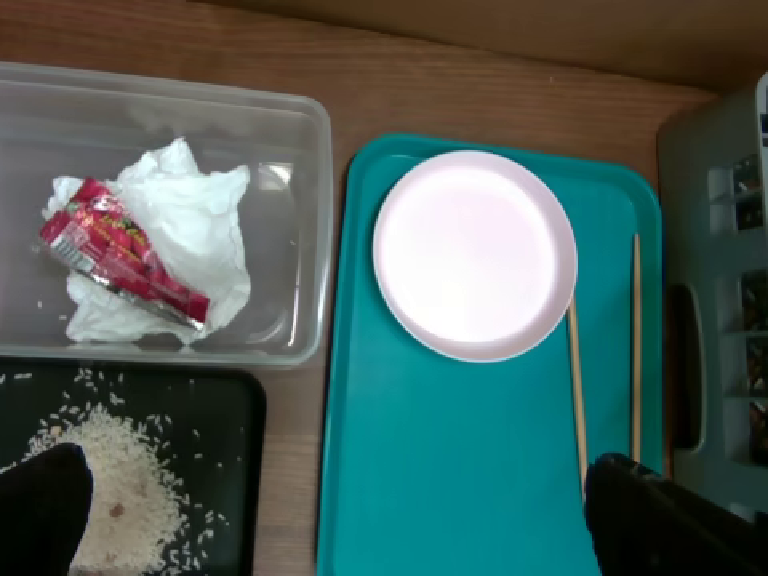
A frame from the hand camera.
I need to move sideways to line up with the black tray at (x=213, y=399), and the move is 4.1 inches left.
I need to move sideways to line up with the red wrapper, and the move is 7.1 inches left.
The gripper's remaining advance to be level with the black tray is 10.6 inches.
The picture puts the red wrapper at a depth of 14.9 inches.
